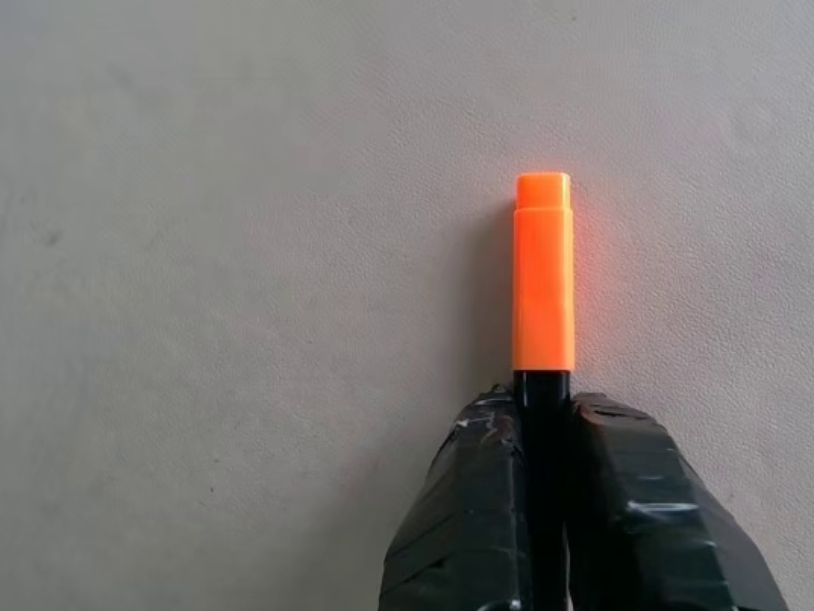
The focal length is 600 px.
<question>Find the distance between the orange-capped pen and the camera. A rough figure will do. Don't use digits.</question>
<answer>ten centimetres</answer>
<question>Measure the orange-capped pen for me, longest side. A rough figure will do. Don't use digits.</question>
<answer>three centimetres</answer>
